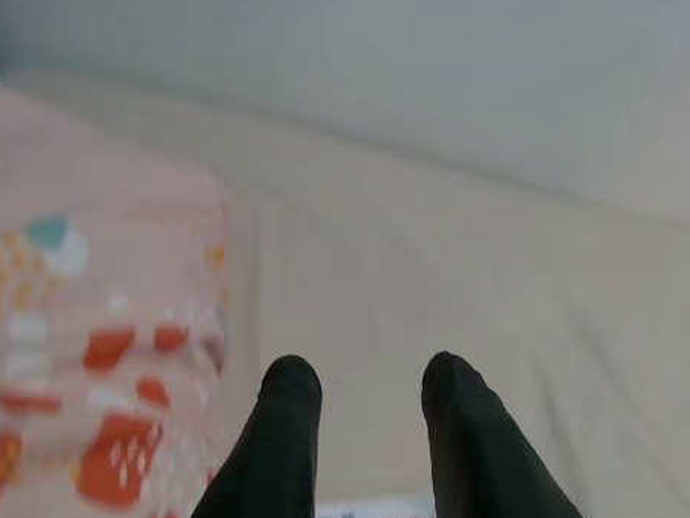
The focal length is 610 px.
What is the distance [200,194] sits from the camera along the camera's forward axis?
515 mm

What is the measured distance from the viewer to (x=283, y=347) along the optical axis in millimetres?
520

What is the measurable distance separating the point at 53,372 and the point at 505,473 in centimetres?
24.7

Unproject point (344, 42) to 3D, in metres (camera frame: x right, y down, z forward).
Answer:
(-0.001, -0.292, 0.832)

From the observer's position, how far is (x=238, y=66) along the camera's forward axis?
0.84m

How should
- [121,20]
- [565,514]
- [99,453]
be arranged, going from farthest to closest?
[121,20] → [99,453] → [565,514]

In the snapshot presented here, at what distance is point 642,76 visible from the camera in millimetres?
881

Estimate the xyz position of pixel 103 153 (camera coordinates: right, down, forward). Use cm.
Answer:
(-18.3, -8.0, 45.8)

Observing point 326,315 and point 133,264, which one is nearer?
point 133,264

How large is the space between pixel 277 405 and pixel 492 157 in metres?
0.90

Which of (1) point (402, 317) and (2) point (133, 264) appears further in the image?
(1) point (402, 317)

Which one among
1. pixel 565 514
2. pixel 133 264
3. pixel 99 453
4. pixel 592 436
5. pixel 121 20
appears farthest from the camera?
pixel 121 20

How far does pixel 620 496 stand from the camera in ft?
1.61

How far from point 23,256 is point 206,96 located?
0.58m

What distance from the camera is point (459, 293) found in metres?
0.66

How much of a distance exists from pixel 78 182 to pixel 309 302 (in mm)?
247

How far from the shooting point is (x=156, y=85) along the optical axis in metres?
0.84

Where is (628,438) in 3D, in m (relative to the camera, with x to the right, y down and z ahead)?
(0.257, 0.163, 0.553)

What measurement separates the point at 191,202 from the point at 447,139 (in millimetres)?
522

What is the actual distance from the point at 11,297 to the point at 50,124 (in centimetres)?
20.7

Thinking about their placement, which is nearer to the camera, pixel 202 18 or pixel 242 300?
pixel 242 300

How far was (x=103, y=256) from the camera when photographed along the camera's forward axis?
1.155 feet

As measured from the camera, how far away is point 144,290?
0.35m
